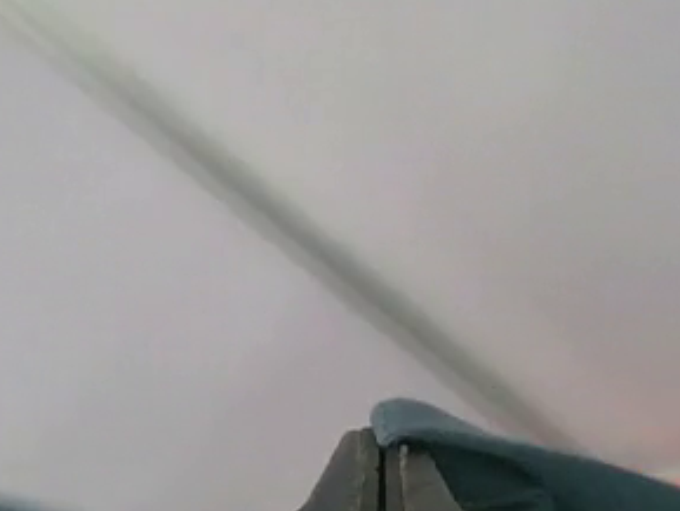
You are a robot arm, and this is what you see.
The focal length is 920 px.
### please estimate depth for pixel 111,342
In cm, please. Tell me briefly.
Relative to the camera, pixel 111,342 sits at a depth of 91.7 cm.

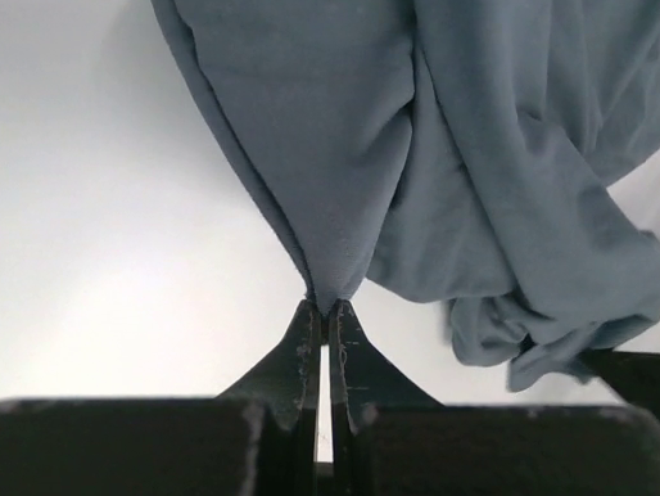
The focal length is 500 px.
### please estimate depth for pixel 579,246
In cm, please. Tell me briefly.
Relative to the camera, pixel 579,246 sits at a depth of 28.9 cm.

